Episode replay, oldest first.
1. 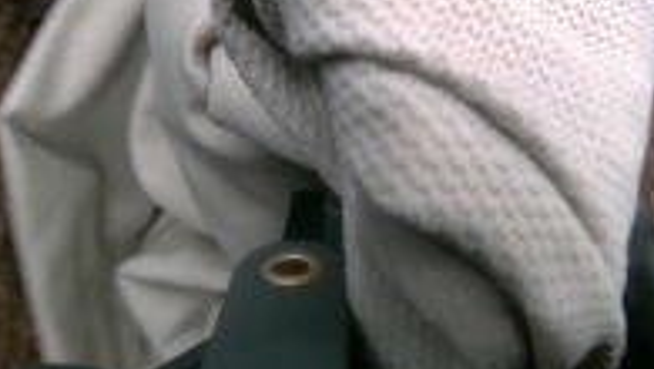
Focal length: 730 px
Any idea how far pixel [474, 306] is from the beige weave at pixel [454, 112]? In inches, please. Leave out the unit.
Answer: 0.7
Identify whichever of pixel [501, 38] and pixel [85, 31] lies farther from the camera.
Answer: pixel [85, 31]
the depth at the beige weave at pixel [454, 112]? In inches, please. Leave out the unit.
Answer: 2.3
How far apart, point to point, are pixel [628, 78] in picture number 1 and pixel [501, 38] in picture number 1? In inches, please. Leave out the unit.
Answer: 0.5
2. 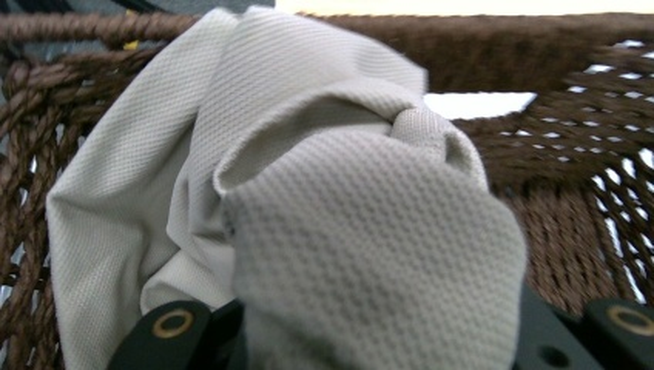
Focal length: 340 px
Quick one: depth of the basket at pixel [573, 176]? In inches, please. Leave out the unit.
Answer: 7.7
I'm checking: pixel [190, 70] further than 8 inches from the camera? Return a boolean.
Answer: false
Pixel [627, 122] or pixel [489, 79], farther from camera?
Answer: pixel [627, 122]
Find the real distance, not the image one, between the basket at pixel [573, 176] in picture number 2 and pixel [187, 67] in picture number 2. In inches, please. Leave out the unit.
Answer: 8.4
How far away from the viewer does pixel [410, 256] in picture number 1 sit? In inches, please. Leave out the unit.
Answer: 2.5
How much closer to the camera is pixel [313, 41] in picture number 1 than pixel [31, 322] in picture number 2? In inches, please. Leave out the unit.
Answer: 1.4
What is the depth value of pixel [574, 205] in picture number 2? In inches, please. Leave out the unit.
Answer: 7.8
